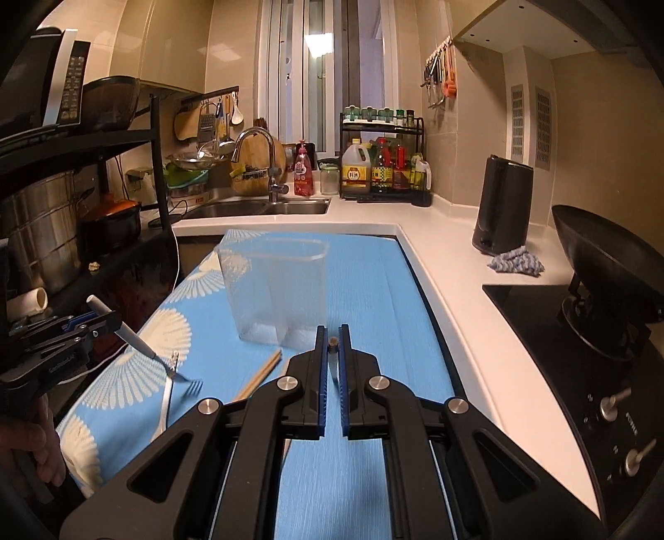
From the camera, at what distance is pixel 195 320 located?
1.365ft

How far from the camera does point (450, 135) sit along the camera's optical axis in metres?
0.768

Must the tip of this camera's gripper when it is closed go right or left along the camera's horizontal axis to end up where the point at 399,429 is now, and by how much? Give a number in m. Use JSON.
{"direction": "right", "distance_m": 0.017}

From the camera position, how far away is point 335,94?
45.24 inches

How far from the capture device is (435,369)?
319mm

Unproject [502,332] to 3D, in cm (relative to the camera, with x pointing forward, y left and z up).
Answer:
(30.1, -24.7, -8.7)

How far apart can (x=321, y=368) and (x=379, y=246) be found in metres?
0.655

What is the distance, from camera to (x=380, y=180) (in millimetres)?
1089

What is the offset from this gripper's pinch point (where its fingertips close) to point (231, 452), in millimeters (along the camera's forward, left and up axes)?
(-68, 33, -20)

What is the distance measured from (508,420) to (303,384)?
0.236 m

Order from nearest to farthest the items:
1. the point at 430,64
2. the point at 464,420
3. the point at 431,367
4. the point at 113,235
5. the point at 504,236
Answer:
1. the point at 464,420
2. the point at 431,367
3. the point at 504,236
4. the point at 113,235
5. the point at 430,64

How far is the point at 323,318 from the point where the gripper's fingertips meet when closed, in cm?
22.1

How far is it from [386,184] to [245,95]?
0.910m

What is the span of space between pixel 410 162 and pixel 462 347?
1.043m

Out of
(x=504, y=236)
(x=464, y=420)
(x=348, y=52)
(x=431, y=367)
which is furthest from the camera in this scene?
(x=348, y=52)

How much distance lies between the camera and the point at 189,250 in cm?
85.6

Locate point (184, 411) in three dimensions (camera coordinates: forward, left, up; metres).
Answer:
(0.248, 0.187, -0.177)

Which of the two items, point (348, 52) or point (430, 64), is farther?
point (348, 52)

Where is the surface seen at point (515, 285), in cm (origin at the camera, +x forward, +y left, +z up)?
(40.6, -36.0, -2.7)

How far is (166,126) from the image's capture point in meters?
1.063

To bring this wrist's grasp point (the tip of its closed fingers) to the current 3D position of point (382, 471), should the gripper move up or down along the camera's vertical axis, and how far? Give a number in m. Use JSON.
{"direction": "down", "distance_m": 0.164}

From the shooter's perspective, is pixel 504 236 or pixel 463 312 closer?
pixel 463 312

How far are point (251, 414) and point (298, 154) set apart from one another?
1.263m

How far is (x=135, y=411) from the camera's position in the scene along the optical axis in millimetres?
228

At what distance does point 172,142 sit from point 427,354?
162.2 centimetres

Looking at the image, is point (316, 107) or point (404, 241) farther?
point (316, 107)

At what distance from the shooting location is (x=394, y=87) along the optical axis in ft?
3.538
